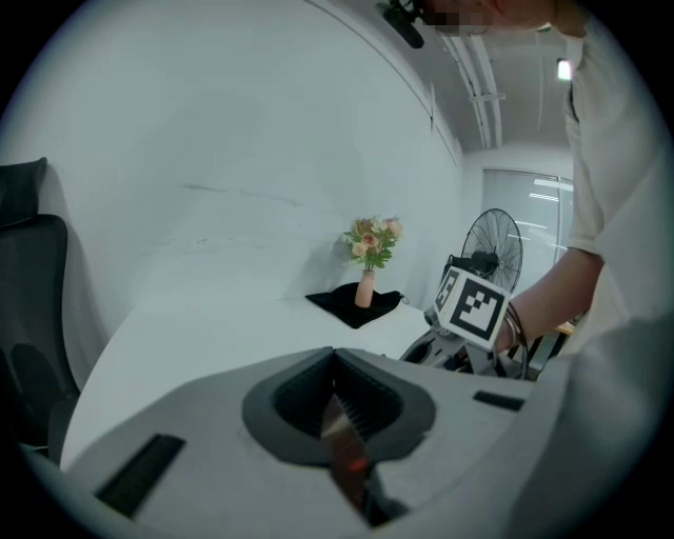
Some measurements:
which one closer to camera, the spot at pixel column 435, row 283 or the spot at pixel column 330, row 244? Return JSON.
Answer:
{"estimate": "spot at pixel column 330, row 244"}
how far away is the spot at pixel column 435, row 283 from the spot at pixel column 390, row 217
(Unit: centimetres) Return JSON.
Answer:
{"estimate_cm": 126.9}
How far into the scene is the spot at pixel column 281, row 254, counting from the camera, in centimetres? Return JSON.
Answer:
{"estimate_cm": 46.7}
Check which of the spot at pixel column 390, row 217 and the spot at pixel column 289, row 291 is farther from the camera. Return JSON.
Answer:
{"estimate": "spot at pixel column 390, row 217"}
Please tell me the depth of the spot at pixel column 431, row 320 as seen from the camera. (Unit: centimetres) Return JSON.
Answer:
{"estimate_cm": 19.6}
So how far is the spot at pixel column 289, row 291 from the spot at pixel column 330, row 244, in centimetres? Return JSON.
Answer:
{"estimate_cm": 21.9}
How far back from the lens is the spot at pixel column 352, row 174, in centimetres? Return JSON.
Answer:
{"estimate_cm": 55.4}
